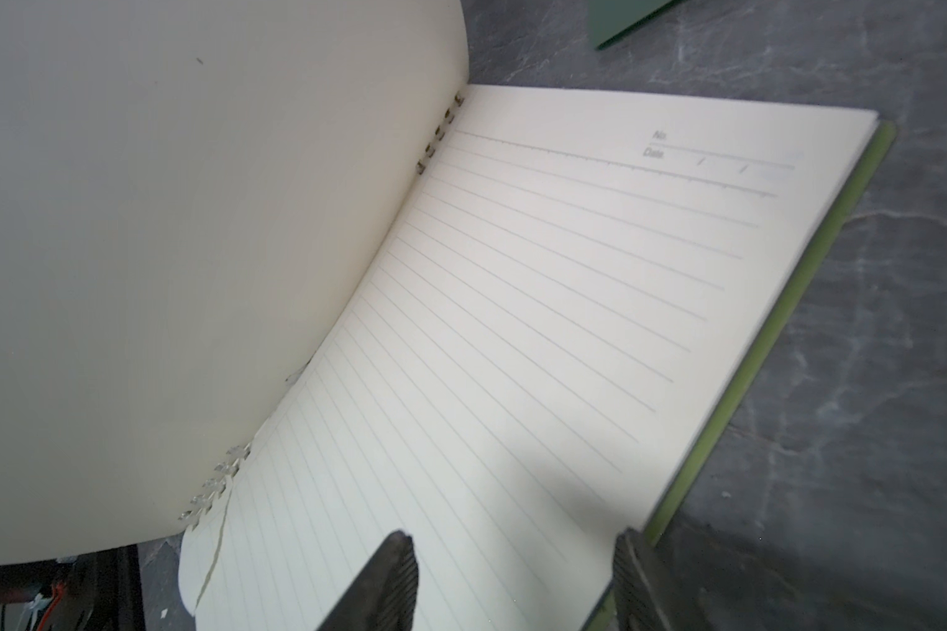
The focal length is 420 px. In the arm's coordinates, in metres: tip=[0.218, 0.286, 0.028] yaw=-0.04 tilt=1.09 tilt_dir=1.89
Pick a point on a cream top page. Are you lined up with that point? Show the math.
Cream top page: at (187, 103)
Where the gripper would land if it went straight down: (557, 553)
Gap right in the picture ~ -0.064 m
Gap up in the picture ~ 0.107 m
Picture right, in the arm's axes = (cos(yaw), sin(yaw)) = (cos(-0.04), sin(-0.04)) = (0.999, -0.040)
Picture up, in the arm's axes = (-sin(yaw), cos(yaw)) = (0.040, 0.999)
Move = gap right * picture right + gap up * picture up = -0.064 * (0.999, -0.040) + 0.107 * (0.040, 0.999) = (-0.060, 0.109) m
New position = tip + move = (0.218, 0.286) + (-0.060, 0.109) = (0.158, 0.395) m
Length of the move = sqrt((-0.060)**2 + 0.109**2) = 0.124 m
Lined up (within 0.02 m)? 0.124 >= 0.02, so no
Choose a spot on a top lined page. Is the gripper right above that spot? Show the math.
Top lined page: at (490, 416)
Where the gripper would land if it went straight down: (557, 553)
Gap right in the picture ~ -0.021 m
Gap up in the picture ~ 0.036 m
Picture right, in the arm's axes = (cos(yaw), sin(yaw)) = (cos(-0.04), sin(-0.04)) = (0.999, -0.040)
Picture up, in the arm's axes = (-sin(yaw), cos(yaw)) = (0.040, 0.999)
Move = gap right * picture right + gap up * picture up = -0.021 * (0.999, -0.040) + 0.036 * (0.040, 0.999) = (-0.020, 0.037) m
New position = tip + move = (0.218, 0.286) + (-0.020, 0.037) = (0.198, 0.323) m
Length of the move = sqrt((-0.020)**2 + 0.037**2) = 0.042 m
Lined up (within 0.02 m)? 0.042 >= 0.02, so no
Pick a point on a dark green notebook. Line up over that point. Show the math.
Dark green notebook: at (751, 364)
Where the gripper would land if it went straight down: (557, 553)
Gap right in the picture ~ 0.055 m
Gap up in the picture ~ 0.036 m
Picture right, in the arm's axes = (cos(yaw), sin(yaw)) = (cos(-0.04), sin(-0.04)) = (0.999, -0.040)
Picture up, in the arm's axes = (-sin(yaw), cos(yaw)) = (0.040, 0.999)
Move = gap right * picture right + gap up * picture up = 0.055 * (0.999, -0.040) + 0.036 * (0.040, 0.999) = (0.056, 0.034) m
New position = tip + move = (0.218, 0.286) + (0.056, 0.034) = (0.274, 0.320) m
Length of the move = sqrt(0.056**2 + 0.034**2) = 0.066 m
Lined up before the move (within 0.02 m)? 0.066 >= 0.02, so no
